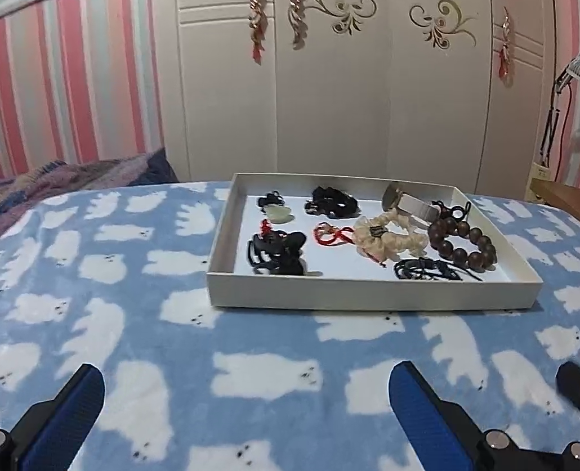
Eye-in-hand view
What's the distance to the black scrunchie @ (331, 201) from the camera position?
43.4 cm from the camera.
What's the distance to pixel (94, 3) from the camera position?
129.1 cm from the camera.
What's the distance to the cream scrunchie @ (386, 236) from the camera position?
35.3 cm from the camera.
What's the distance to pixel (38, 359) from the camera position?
20.7 cm from the camera.
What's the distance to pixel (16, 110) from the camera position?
148.3 cm from the camera.
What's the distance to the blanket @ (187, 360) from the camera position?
22.9 cm from the camera.
